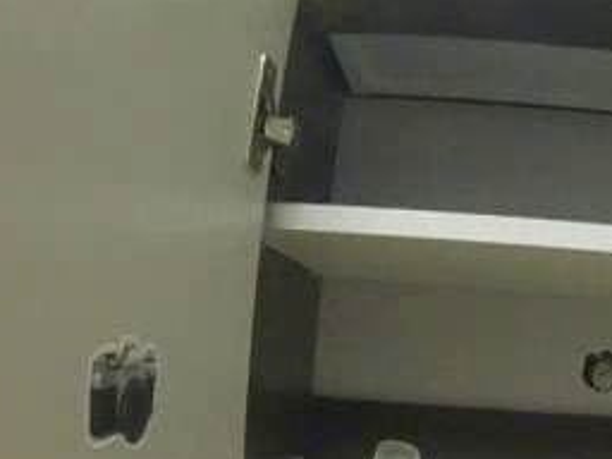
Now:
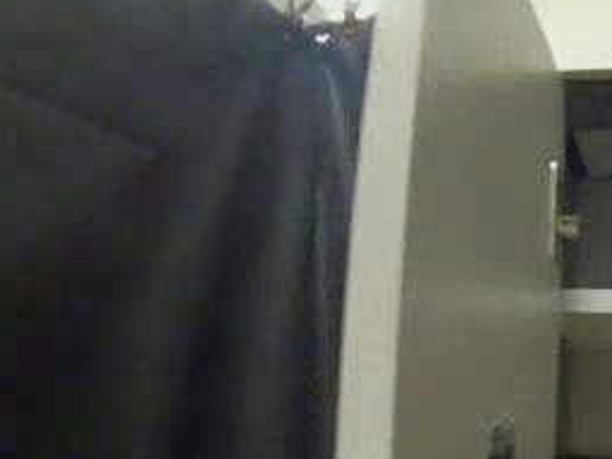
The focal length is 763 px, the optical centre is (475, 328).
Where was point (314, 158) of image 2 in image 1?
hidden
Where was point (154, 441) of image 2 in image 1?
out of view
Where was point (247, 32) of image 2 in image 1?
out of view
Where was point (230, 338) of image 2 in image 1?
out of view
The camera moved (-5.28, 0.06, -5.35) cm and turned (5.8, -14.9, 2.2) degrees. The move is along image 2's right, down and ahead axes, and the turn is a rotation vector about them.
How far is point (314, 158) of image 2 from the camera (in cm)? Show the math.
Same point in image 1: hidden, so can't triangulate
Depth ≈ 94.9 cm
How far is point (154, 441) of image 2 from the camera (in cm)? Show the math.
Same point in image 1: out of view, so can't triangulate
Depth ≈ 69.2 cm
